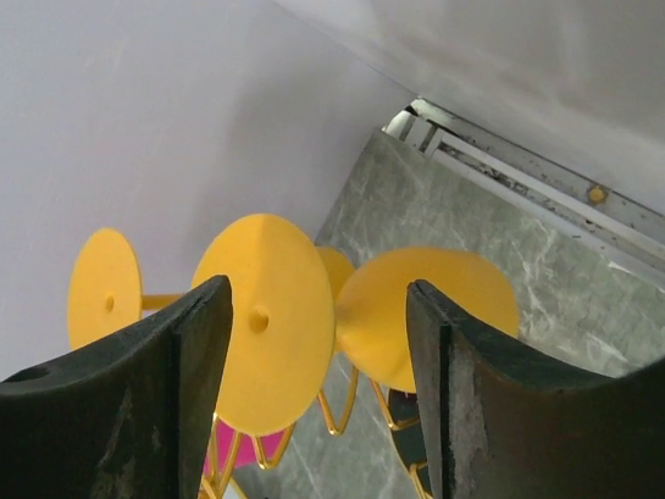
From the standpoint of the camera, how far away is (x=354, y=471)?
0.505m

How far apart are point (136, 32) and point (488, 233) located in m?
0.323

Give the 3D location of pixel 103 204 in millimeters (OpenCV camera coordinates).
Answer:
(-175, -35, 366)

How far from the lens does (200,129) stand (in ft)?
1.244

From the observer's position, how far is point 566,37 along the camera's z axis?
0.135 meters

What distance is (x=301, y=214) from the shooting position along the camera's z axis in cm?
52.1

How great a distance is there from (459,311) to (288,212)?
40.6 cm

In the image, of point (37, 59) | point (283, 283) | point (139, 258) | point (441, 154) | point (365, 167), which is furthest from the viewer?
point (365, 167)

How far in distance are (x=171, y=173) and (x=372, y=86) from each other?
0.679ft

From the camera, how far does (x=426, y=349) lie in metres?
0.117

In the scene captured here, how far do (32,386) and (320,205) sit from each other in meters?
0.471

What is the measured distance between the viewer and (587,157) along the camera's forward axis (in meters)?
0.286

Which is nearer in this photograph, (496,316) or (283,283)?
(283,283)

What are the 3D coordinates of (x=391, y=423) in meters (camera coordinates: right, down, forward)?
(0.055, 0.163, 0.455)

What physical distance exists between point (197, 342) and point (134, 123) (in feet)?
0.915

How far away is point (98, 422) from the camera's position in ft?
0.219

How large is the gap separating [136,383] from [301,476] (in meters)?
0.524

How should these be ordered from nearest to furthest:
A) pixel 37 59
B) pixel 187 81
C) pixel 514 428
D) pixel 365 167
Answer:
pixel 514 428 → pixel 37 59 → pixel 187 81 → pixel 365 167

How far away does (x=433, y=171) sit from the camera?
1.544 feet

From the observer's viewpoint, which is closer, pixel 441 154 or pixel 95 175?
pixel 95 175

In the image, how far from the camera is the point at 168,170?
0.385 metres

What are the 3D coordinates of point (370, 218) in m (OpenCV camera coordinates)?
(0.040, -0.033, 0.515)

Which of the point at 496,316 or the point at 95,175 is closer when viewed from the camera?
the point at 496,316
